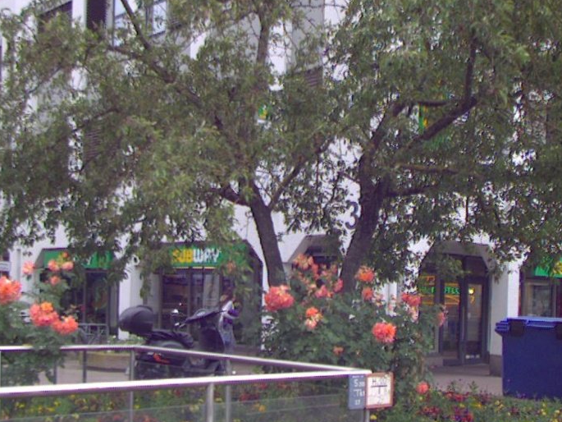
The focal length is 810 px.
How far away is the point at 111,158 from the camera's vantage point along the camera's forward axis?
7.83 m

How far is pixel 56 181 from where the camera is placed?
998 cm

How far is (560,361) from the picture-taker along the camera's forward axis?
1049 cm

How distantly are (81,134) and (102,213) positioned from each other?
2.79 metres

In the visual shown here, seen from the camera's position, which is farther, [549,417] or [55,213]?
[55,213]

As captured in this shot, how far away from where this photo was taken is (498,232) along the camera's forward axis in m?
9.31

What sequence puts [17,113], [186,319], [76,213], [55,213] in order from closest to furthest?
[17,113], [76,213], [55,213], [186,319]

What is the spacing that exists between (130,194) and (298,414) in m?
2.36

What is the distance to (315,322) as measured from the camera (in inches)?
253

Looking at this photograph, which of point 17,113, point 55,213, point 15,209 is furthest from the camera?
point 15,209

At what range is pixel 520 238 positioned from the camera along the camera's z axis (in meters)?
9.88

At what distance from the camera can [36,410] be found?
8.13m

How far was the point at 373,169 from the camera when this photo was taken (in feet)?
29.3

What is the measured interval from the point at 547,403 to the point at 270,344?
12.8 feet

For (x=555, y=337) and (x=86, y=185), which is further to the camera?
(x=555, y=337)

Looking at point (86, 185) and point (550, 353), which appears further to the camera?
point (550, 353)

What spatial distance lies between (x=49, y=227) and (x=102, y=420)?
3.92 m

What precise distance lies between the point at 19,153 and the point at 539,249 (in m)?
5.99

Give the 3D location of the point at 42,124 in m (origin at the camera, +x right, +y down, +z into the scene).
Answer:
(-3.03, -1.04, 10.44)

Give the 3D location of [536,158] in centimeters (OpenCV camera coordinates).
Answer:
(213, -41, 693)

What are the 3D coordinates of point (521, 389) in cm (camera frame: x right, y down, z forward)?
(300, 215, 1006)

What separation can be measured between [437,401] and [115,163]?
4102 millimetres

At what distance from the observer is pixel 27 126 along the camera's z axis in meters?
9.66
